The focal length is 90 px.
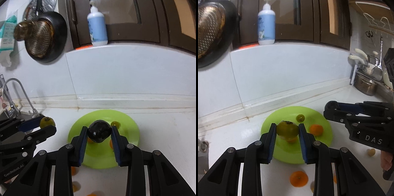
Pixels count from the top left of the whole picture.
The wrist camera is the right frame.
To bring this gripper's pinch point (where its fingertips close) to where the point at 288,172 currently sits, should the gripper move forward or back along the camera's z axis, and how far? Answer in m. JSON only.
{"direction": "forward", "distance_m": 0.043}

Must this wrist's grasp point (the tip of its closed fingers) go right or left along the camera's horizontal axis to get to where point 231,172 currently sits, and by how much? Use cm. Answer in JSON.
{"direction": "left", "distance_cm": 3.1}

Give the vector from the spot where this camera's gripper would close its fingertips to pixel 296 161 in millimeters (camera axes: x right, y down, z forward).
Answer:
(17, 110, 56)

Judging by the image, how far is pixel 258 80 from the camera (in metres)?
0.290

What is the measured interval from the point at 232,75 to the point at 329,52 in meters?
0.421

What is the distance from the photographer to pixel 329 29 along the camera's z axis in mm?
397

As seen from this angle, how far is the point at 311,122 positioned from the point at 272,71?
0.721 ft

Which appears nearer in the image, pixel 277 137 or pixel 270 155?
pixel 270 155

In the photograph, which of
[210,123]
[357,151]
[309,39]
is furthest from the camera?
[309,39]

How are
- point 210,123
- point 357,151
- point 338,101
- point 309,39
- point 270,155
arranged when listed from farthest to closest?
point 338,101 → point 309,39 → point 210,123 → point 357,151 → point 270,155

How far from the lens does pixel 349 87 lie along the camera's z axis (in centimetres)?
58.9

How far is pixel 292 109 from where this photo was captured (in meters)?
0.345

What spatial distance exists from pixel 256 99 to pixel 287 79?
141 millimetres

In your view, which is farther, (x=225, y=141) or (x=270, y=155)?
(x=225, y=141)

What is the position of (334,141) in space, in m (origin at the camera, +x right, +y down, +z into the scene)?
(0.124, 0.133, 0.251)

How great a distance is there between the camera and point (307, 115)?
1.080ft

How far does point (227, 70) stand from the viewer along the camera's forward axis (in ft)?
0.704

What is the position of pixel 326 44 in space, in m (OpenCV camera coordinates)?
(0.175, -0.302, 0.439)

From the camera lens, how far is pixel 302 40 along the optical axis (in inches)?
14.39

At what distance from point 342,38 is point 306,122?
0.595 meters

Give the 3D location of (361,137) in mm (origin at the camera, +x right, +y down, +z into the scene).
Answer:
(65, 37, 67)

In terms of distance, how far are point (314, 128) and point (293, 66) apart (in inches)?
9.12

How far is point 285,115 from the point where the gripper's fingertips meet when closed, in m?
0.201

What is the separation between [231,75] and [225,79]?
0.023 m

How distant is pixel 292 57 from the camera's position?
314 mm

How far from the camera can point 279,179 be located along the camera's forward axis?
15.1 cm

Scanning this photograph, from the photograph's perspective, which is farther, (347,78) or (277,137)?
(347,78)
